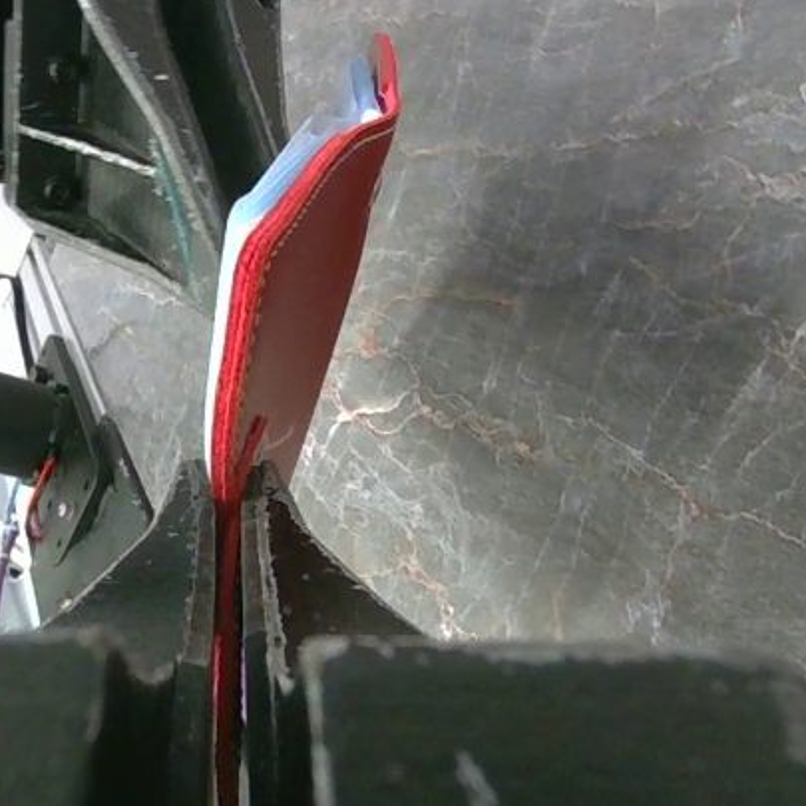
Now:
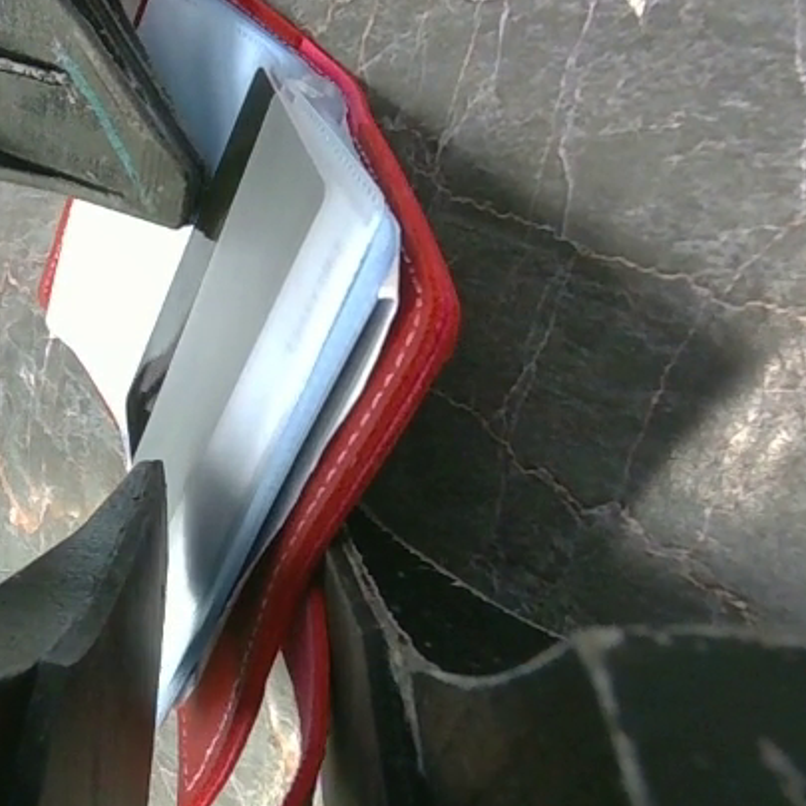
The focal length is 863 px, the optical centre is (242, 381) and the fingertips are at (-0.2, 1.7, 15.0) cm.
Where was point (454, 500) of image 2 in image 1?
[774, 612]
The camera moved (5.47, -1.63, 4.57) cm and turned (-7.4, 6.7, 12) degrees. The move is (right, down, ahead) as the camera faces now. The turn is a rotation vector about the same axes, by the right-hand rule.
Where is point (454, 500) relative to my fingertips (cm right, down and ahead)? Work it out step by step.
Match in image 1: (774, 612)
Lens distortion: small
Corrected for the turn = (774, 612) rotated by (7.4, -6.7, -12) degrees = (658, 391)
Shift in x = 658 - 454 = 204 px
Pixels from centre = 658 - 242 = 416 px
Depth = (focal length * move right - pixels from centre * move ahead) / shift = (863 * 5.47 - 416 * 4.57) / 204 = (4720.61 - 1901.12) / 204 = 2819.49 / 204 = 13.8 cm
Right of the camera = (x - centre x) * depth / focal length = (454 - 242) * 13.8 / 863 = 3.4 cm
Down from the camera = (y - centre y) * depth / focal length = (500 - 381) * 13.8 / 863 = 1.9 cm
From the fingertips = (right, down, depth) - fingertips = (3.4, 1.9, 13.8) - (-0.2, 1.7, 15.0) = (3.6, 0.2, -1.2) cm
Would closing now pinch that exact spot? maybe
